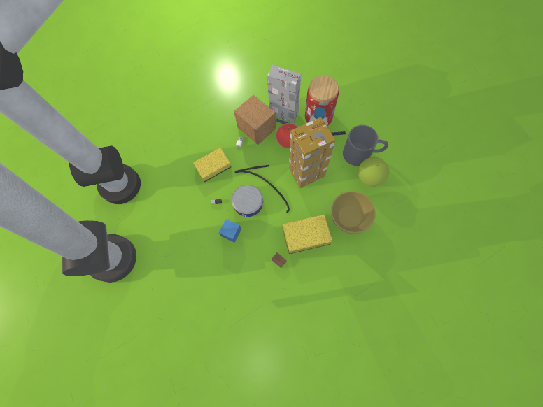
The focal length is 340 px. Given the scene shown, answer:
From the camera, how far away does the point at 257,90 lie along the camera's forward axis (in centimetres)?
106.2

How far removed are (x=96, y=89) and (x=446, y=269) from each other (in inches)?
46.11

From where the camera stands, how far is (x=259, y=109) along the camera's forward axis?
94.0cm

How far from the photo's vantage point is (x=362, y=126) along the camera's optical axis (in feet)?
2.980

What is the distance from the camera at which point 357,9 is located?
1158 millimetres

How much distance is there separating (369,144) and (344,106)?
158 mm

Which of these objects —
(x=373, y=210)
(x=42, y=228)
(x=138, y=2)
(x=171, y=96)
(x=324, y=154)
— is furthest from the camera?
(x=138, y=2)

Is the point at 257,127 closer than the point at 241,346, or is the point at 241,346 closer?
the point at 241,346

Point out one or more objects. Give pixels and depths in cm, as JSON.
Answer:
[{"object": "cube", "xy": [230, 231], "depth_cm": 87.1}, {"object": "can", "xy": [247, 201], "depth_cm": 90.3}, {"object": "box", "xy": [310, 152], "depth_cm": 75.8}, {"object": "bowl", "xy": [353, 212], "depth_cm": 91.6}]

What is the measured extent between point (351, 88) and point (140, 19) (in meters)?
0.773

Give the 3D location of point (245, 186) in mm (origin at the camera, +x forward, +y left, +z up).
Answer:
(917, 70, 47)

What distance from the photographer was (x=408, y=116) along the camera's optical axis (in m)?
1.013

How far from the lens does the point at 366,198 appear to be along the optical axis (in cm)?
88.4

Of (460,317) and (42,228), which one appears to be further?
(460,317)

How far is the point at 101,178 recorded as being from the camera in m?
0.820

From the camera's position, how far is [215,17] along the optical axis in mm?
1168

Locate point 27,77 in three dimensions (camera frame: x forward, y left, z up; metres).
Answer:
(1.109, 0.810, 0.419)

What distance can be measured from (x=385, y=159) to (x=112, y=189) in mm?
766
